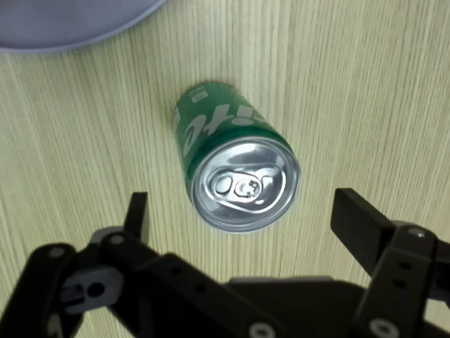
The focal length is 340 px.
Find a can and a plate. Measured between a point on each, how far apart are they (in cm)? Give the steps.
Can: at (234, 155), depth ≈ 15.9 cm
Plate: at (47, 23), depth ≈ 21.1 cm
Offset in the image plane ≈ 13.5 cm
Depth offset = 21.1 - 15.9 = 5.2 cm
Straight-line distance = √(offset in the image plane² + depth offset²) = √(13.5² + 5.2²) = 14.5 cm
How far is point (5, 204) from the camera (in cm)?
27.1
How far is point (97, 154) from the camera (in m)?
0.262
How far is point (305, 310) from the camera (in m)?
0.083
